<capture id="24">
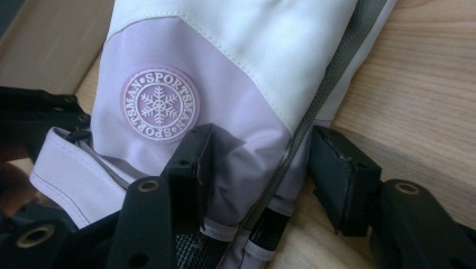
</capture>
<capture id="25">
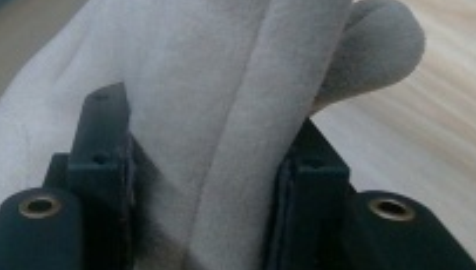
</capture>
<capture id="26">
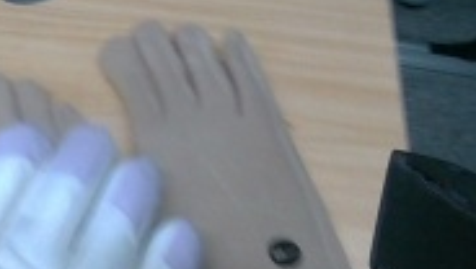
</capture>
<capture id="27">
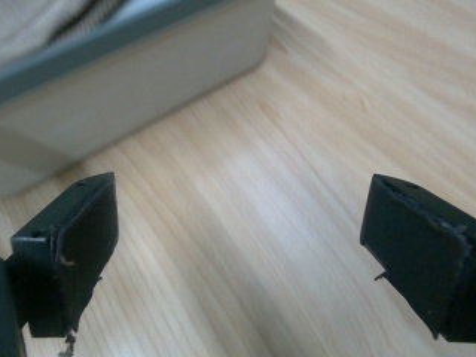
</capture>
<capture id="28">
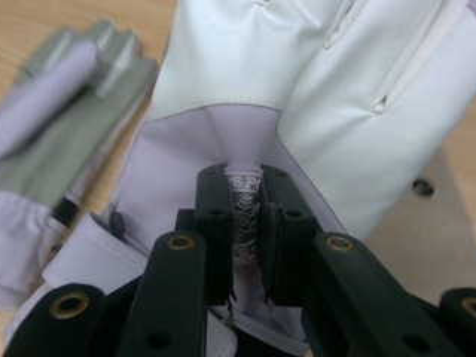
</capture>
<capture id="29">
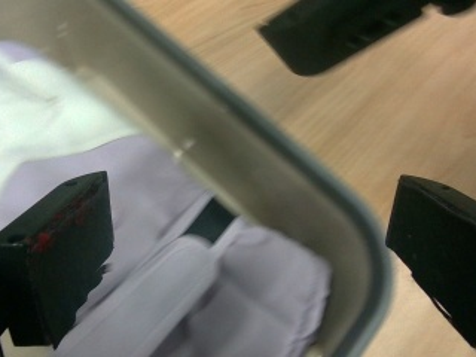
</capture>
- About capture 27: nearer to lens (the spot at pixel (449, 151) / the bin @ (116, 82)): The bin @ (116, 82).
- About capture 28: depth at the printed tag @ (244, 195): 9.6 cm.
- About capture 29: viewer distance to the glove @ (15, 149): 13.3 cm.
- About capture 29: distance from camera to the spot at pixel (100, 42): 20.4 cm.
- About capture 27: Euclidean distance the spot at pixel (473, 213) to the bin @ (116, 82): 22.4 cm.
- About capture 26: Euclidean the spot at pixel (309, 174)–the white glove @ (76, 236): 14.0 cm.
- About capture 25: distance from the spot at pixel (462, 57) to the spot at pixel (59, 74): 20.4 cm.
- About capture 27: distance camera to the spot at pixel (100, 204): 8.3 cm.
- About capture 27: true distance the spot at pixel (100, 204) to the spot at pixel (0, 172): 14.2 cm.
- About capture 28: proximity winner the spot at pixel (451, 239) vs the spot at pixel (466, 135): The spot at pixel (451, 239).
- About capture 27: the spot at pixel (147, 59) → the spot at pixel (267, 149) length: 9.6 cm.
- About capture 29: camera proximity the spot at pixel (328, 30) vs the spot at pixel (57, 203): The spot at pixel (57, 203).
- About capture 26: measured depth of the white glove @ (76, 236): 21.5 cm.
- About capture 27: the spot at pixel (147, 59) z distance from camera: 18.6 cm.
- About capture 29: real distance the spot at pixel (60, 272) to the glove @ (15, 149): 9.7 cm.
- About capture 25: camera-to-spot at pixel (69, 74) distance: 12.0 cm.
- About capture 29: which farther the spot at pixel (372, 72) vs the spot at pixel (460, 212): The spot at pixel (372, 72).
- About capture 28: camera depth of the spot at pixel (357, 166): 11.5 cm.
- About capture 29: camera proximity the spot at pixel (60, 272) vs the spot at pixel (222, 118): The spot at pixel (60, 272).
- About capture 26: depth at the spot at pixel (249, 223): 26.8 cm.
